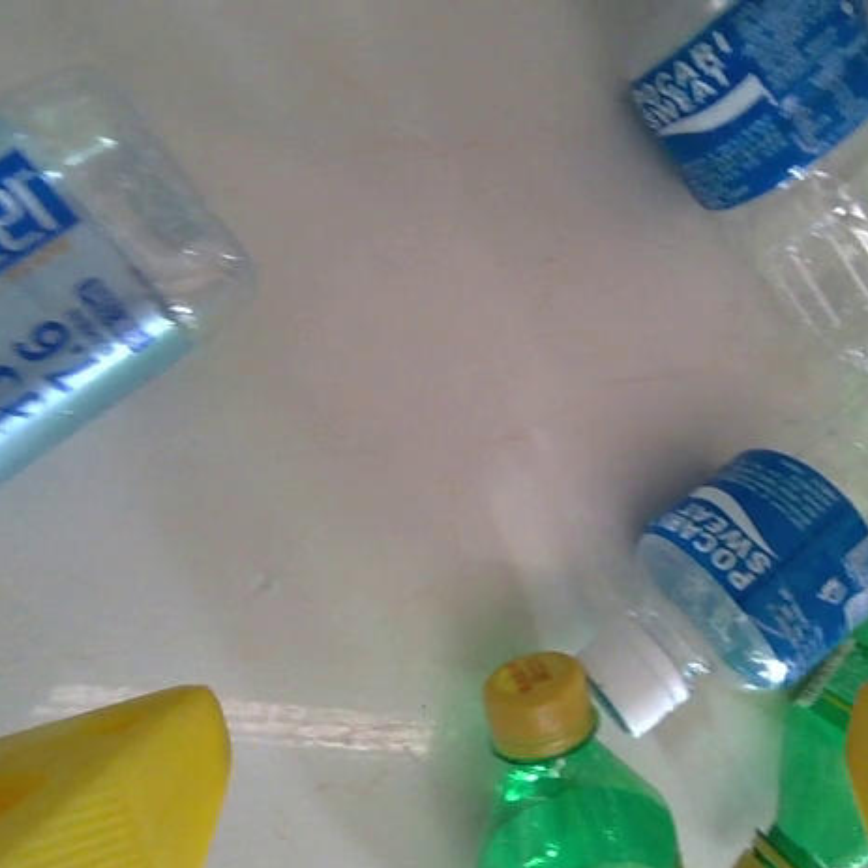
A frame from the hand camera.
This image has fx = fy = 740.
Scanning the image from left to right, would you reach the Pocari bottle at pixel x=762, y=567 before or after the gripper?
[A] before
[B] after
[B] after
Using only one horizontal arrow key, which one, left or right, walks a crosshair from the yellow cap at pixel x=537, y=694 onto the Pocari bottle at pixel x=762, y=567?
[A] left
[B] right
[B] right
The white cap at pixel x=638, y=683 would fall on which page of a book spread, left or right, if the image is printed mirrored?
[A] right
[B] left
[B] left
